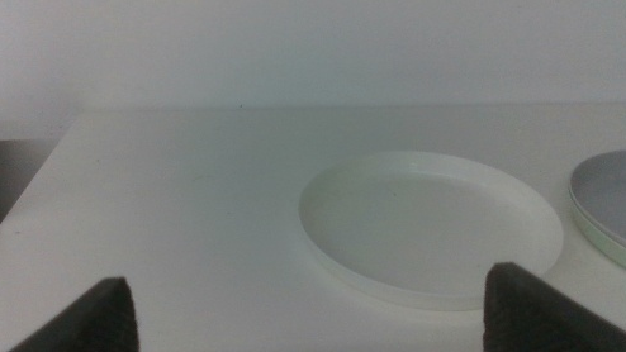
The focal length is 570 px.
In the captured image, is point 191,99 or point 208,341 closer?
point 208,341

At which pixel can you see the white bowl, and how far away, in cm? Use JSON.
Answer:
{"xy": [430, 224], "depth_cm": 42.5}

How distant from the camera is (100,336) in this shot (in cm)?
9.8

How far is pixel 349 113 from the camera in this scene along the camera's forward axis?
628 millimetres

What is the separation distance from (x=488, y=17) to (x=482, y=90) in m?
0.081

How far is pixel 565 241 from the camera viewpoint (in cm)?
41.4

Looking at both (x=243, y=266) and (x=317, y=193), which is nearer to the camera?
(x=243, y=266)

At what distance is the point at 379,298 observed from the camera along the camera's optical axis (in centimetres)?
35.6

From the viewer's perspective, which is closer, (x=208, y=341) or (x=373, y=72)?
(x=208, y=341)

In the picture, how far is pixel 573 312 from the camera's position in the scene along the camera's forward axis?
9.3 centimetres

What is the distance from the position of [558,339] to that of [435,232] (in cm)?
33.1

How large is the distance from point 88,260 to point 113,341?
1.019 ft

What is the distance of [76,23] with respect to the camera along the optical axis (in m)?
0.583

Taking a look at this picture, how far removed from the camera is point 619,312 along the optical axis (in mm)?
350

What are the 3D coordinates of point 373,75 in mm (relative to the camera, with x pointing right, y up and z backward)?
(66, 110, -624)

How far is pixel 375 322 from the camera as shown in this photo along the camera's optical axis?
0.341m

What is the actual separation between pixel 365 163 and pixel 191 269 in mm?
176

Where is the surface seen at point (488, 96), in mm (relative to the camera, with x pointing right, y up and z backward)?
(195, 88, -641)
